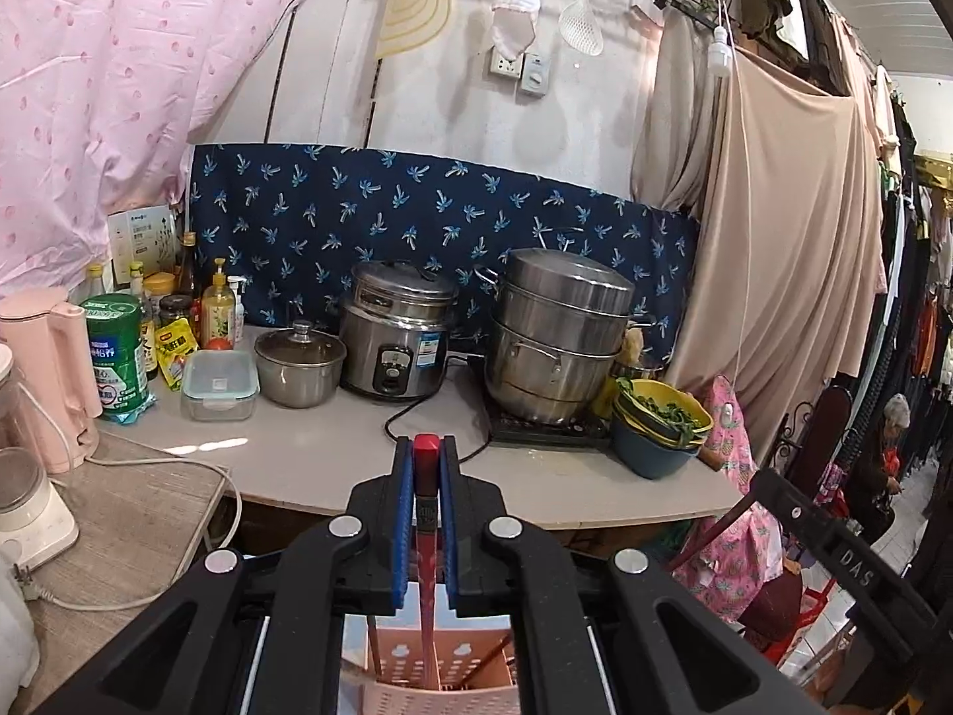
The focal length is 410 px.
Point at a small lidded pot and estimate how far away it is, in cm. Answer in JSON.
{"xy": [301, 363], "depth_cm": 73.5}
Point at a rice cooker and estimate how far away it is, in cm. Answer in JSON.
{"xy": [395, 330], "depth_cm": 78.5}
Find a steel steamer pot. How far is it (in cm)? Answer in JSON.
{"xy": [557, 336], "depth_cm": 71.7}
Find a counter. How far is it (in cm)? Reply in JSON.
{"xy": [359, 442], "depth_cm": 70.8}
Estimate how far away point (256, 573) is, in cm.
6.7
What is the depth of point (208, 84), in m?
0.739
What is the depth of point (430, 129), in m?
1.001
